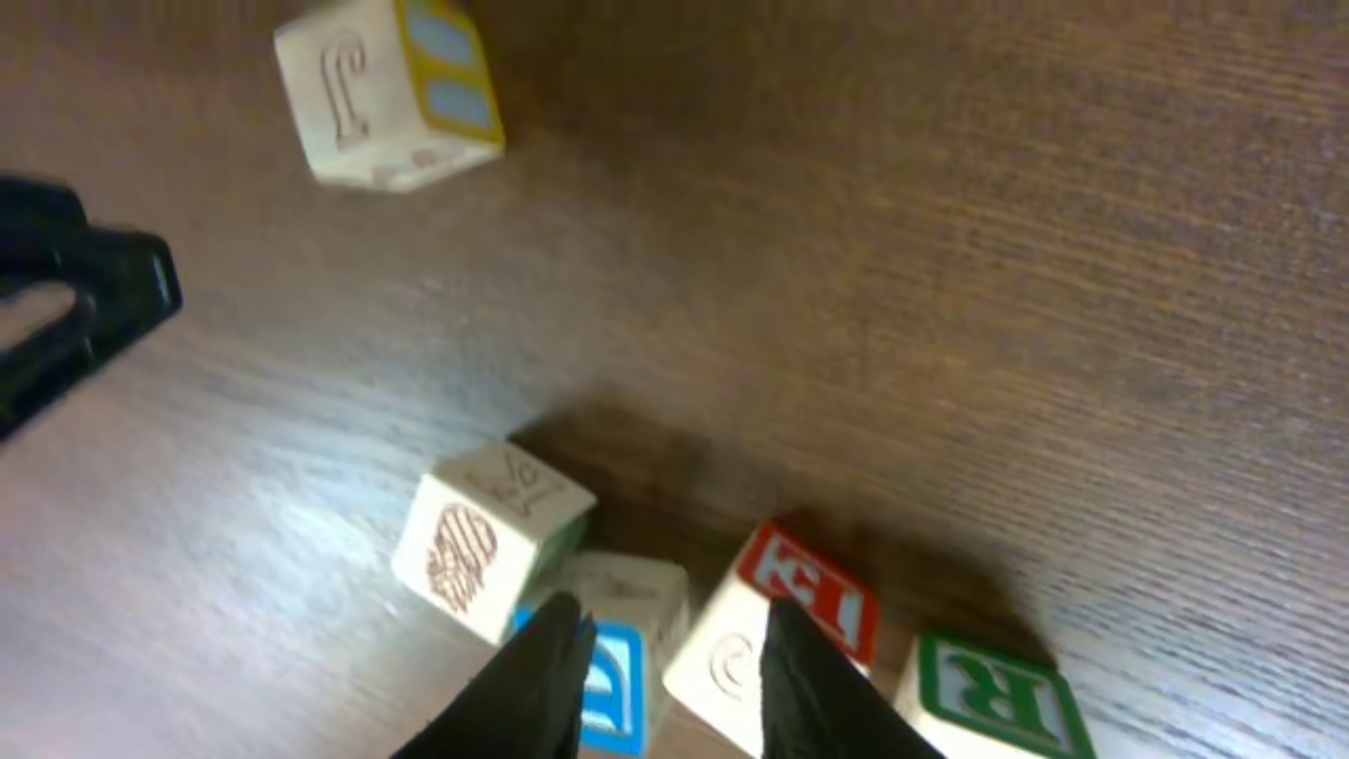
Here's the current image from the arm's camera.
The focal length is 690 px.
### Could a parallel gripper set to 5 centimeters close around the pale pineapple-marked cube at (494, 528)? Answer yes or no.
Yes

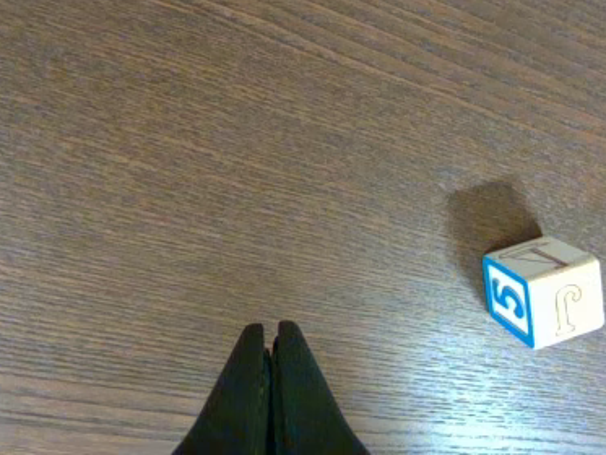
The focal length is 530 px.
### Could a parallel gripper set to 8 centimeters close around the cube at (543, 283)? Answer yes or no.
Yes

